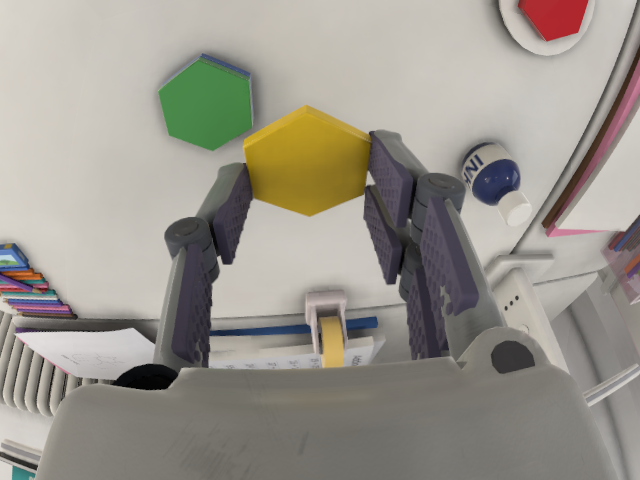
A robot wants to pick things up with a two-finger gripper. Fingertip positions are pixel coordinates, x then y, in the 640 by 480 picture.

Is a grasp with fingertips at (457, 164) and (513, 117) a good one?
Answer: No

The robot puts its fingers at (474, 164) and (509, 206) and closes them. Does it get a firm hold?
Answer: Yes

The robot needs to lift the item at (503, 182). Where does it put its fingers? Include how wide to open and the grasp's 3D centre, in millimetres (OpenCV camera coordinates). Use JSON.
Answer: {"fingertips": [[463, 216], [532, 150]], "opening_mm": 75, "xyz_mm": [130, -40, 211]}

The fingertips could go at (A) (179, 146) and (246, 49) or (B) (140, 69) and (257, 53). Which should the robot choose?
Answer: A

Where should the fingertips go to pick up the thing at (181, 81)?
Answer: [[146, 80], [270, 122]]

